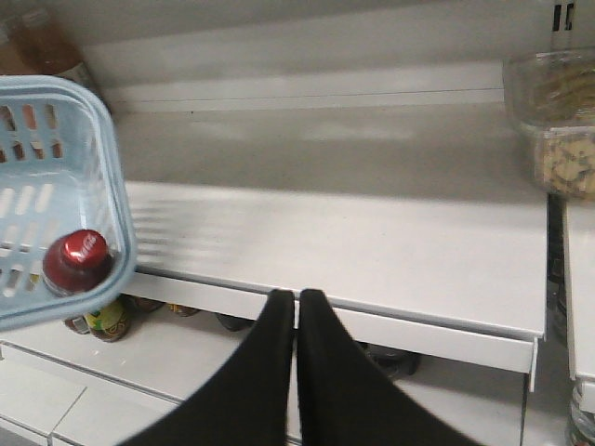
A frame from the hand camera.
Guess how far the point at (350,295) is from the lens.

0.381 m

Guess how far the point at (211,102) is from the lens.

0.775 m

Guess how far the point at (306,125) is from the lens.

0.643 m

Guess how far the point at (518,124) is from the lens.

0.408 m

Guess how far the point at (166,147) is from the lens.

0.690 m

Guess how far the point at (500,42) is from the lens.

0.555 m

